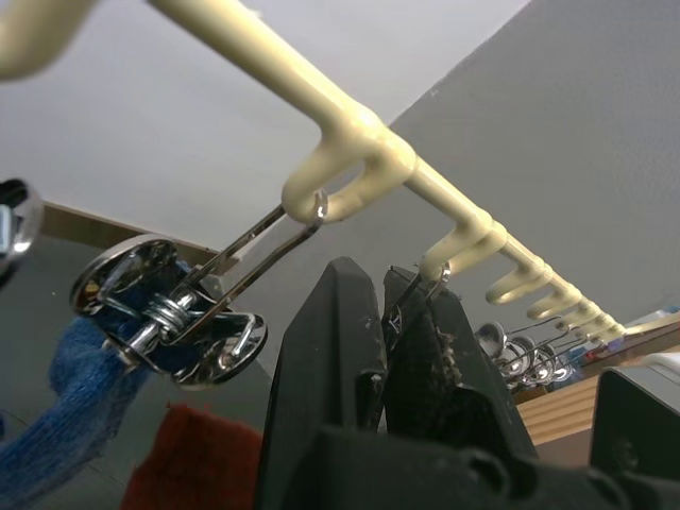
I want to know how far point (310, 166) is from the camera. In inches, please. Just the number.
3.0
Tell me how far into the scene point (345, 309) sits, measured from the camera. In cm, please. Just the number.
7.1
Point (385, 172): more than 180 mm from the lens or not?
No
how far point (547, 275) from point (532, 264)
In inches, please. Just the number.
0.6
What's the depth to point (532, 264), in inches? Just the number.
4.6
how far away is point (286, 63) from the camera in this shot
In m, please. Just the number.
0.063
